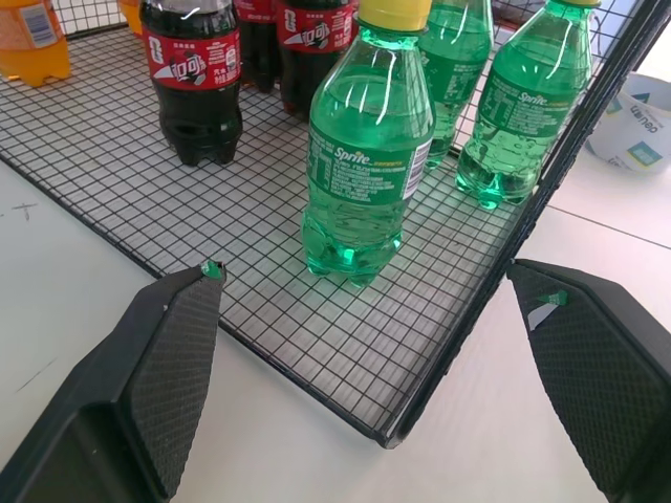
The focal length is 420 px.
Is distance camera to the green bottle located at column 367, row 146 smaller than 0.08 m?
nope

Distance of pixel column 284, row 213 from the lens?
Depth: 0.318 m.

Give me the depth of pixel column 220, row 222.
0.302 m from the camera.

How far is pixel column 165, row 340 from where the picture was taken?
Somewhere near 0.068 m.

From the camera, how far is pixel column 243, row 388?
I'd say 0.218 m.

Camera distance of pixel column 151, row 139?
Somewhere near 0.358 m.

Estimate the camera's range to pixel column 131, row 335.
About 0.066 m from the camera.

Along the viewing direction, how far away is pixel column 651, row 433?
0.060 m from the camera.

